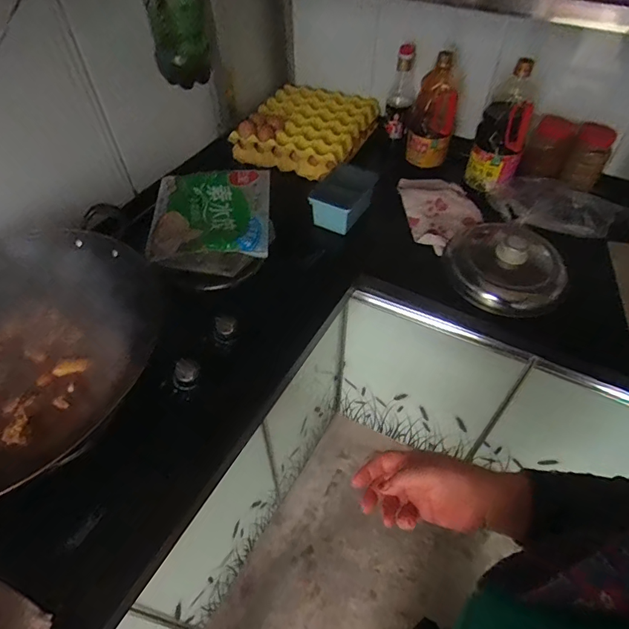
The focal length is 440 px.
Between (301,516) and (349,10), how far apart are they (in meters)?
1.379

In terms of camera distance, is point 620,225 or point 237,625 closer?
point 620,225

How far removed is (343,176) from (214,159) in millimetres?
401

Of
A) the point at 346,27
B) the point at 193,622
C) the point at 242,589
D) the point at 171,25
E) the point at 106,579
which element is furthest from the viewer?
the point at 242,589

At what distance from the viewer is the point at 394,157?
1.109m

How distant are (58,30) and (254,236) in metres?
0.455

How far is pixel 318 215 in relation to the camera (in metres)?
0.949

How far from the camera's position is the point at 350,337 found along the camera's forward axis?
111.2 cm

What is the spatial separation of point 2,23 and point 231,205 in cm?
44.0

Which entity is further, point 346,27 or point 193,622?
point 346,27

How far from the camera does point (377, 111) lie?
3.867ft

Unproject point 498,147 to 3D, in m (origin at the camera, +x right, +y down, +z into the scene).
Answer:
(0.406, -0.367, 0.959)

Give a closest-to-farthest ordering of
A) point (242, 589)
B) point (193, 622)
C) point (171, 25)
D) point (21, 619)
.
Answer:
point (21, 619) < point (171, 25) < point (193, 622) < point (242, 589)

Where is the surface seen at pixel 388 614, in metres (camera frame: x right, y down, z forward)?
(0.202, 0.819, 1.189)

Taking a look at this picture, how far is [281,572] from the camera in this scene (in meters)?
1.236

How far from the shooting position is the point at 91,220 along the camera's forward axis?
0.673 metres

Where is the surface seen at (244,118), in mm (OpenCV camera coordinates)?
(-184, -511, 1134)

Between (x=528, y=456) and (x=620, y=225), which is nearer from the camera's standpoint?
(x=620, y=225)

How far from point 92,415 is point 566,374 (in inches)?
32.26

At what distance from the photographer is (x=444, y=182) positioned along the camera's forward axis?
1045mm

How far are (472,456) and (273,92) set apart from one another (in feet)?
3.789

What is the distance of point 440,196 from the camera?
1005mm

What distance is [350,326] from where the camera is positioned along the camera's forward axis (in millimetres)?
1078
